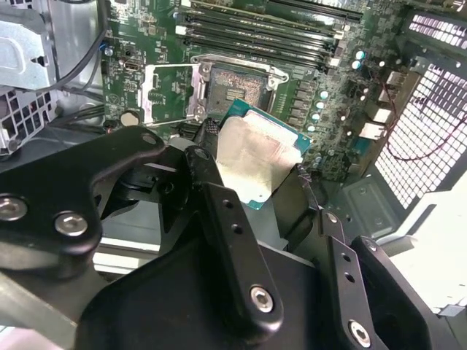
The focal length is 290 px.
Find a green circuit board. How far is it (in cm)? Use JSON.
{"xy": [156, 36], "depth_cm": 28.2}
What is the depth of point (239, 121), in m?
0.137
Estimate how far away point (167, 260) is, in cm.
7.0
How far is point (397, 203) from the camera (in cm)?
27.1
